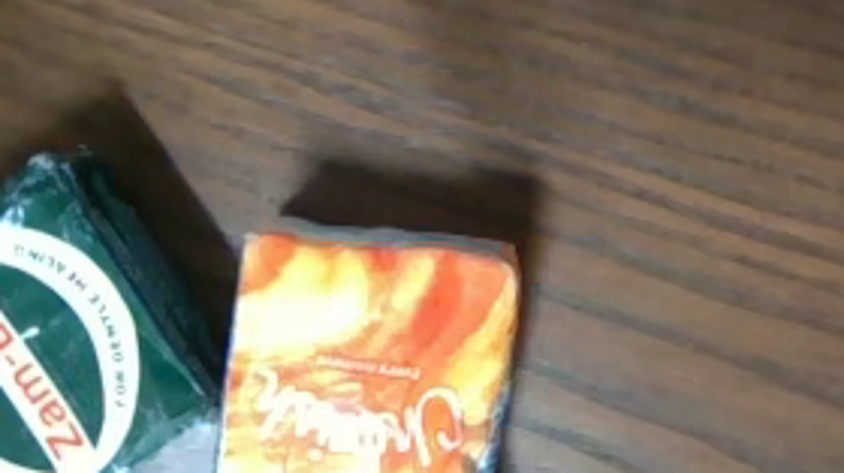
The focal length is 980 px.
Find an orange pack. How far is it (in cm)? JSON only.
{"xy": [375, 332], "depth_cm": 18.2}
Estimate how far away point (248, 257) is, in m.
0.18
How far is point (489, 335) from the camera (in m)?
0.18
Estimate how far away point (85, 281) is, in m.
0.19
